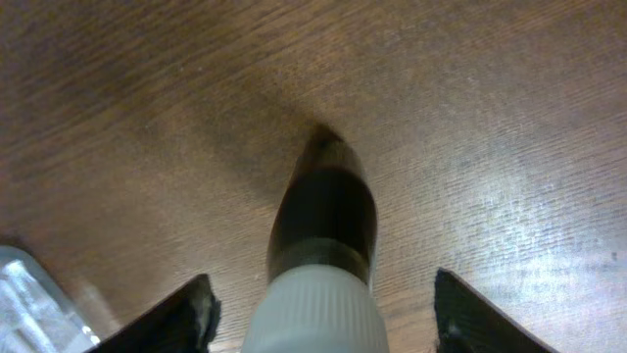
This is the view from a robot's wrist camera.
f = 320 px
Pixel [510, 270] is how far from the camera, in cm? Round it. 17 centimetres
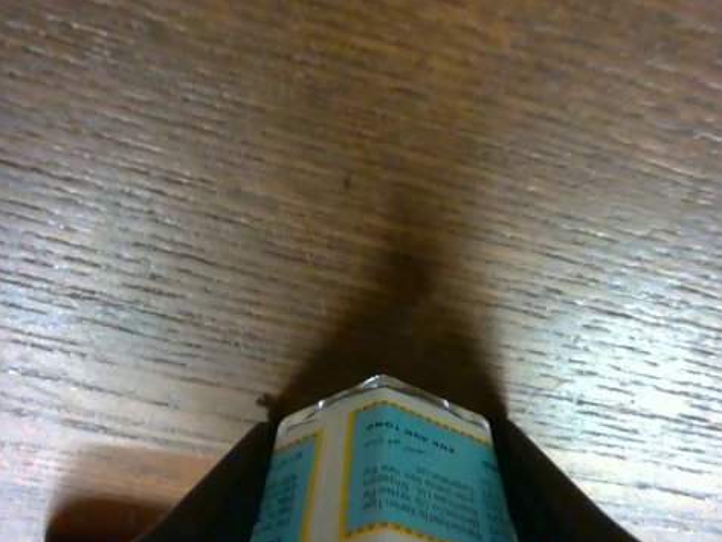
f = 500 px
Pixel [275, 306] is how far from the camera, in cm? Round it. 9 centimetres
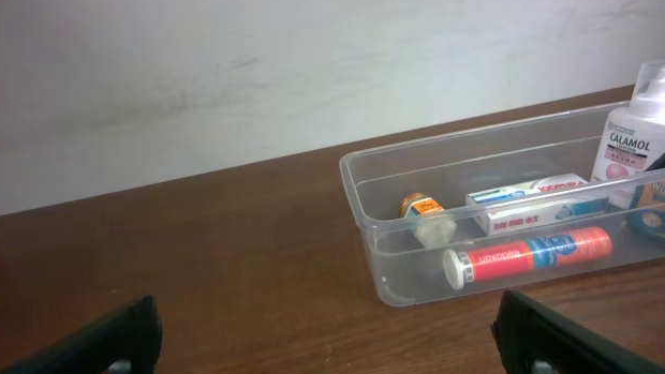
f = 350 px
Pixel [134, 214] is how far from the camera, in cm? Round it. 54 centimetres
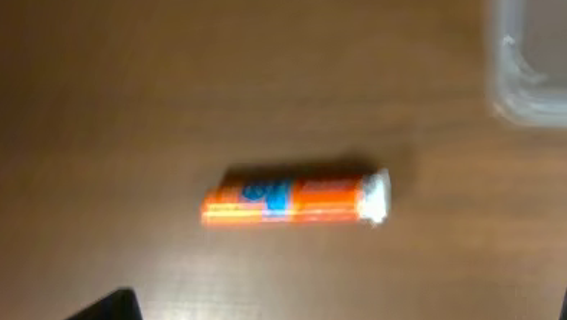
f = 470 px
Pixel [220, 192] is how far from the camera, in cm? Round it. 37 centimetres
